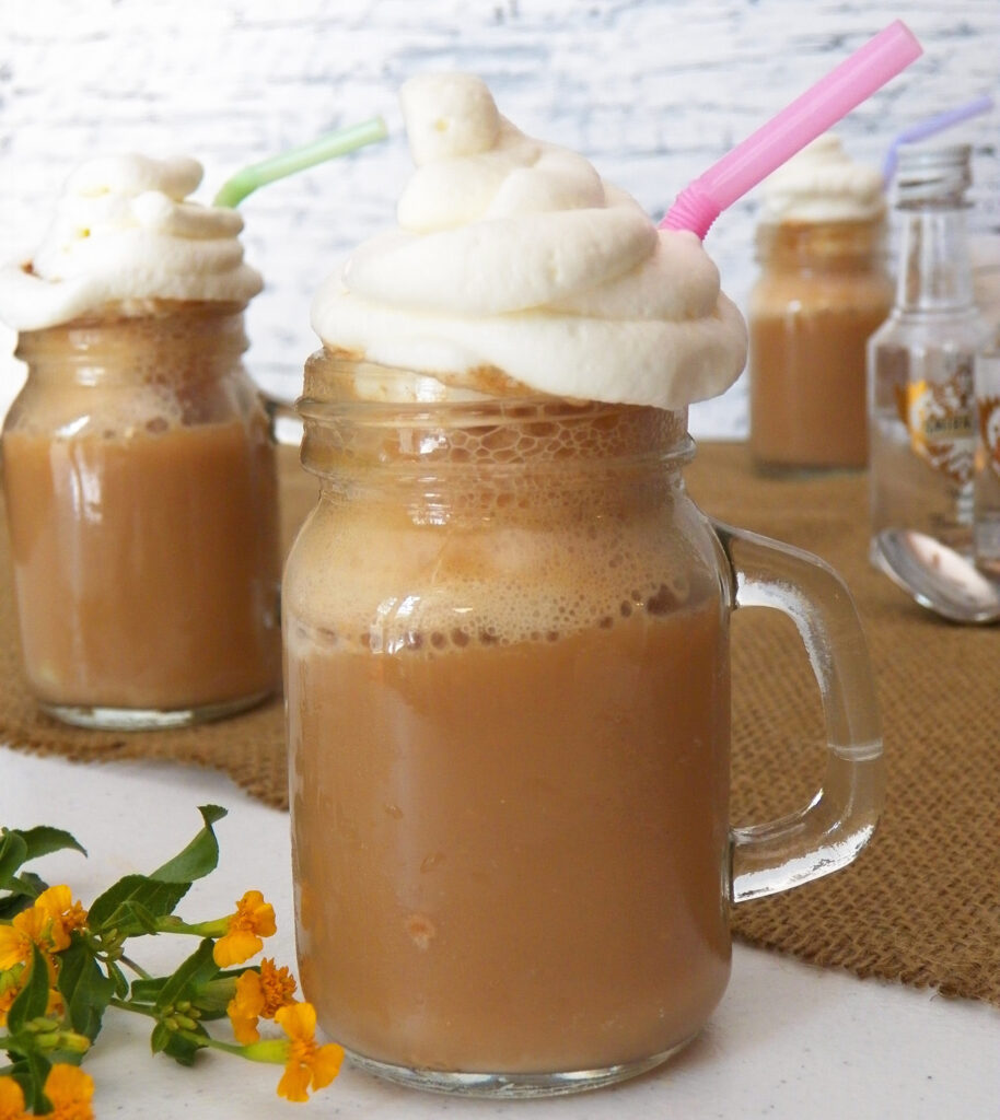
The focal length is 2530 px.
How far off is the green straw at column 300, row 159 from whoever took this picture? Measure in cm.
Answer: 54.6 cm
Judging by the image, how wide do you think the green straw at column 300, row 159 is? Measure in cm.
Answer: 0.5 cm
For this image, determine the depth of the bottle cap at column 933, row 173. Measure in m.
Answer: 0.638 m
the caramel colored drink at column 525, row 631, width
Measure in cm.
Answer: 8.6 cm
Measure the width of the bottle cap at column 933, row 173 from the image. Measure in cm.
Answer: 1.9 cm
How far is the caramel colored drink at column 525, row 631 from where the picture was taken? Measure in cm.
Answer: 37.9 cm
